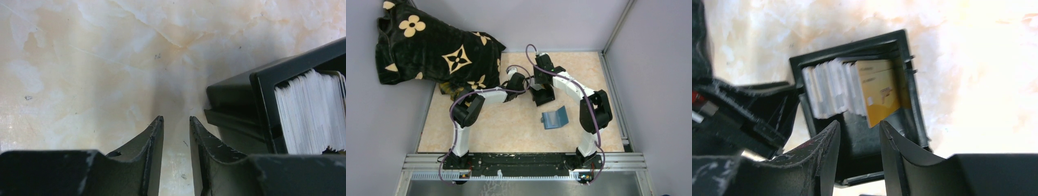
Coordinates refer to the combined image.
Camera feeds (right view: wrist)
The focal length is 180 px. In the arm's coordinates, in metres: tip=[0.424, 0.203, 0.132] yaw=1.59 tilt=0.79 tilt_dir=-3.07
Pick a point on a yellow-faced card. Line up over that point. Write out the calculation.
Yellow-faced card: pixel (879, 96)
Going straight down, the gripper lands at: (862, 116)
Error right in the picture ≈ 0.018 m
Error up in the picture ≈ 0.021 m
Picture right, in the arm's axes = (cos(yaw), sin(yaw)) = (cos(1.59), sin(1.59)) = (-0.019, 1.000)
Picture up, in the arm's axes = (-sin(yaw), cos(yaw)) = (-1.000, -0.019)
Move = error right × picture right + error up × picture up = 0.018 × (-0.019, 1.000) + 0.021 × (-1.000, -0.019) = (-0.021, 0.018) m
Goal = tip + move = (0.424, 0.203) + (-0.021, 0.018) = (0.403, 0.221) m
Distance to move = √((-0.021)² + 0.018²) = 0.028 m
Already lined up (within 0.02 m)? 0.028 ≥ 0.02, so no
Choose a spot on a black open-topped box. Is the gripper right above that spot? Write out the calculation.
Black open-topped box: pixel (855, 47)
Going straight down, the gripper lands at: (862, 116)
Error right in the picture ≈ -0.007 m
Error up in the picture ≈ 0.069 m
Picture right, in the arm's axes = (cos(yaw), sin(yaw)) = (cos(1.59), sin(1.59)) = (-0.019, 1.000)
Picture up, in the arm's axes = (-sin(yaw), cos(yaw)) = (-1.000, -0.019)
Move = error right × picture right + error up × picture up = -0.007 × (-0.019, 1.000) + 0.069 × (-1.000, -0.019) = (-0.069, -0.008) m
Goal = tip + move = (0.424, 0.203) + (-0.069, -0.008) = (0.355, 0.195) m
Distance to move = √((-0.069)² + (-0.008)²) = 0.069 m
Lined up (within 0.02 m)? 0.069 ≥ 0.02, so no
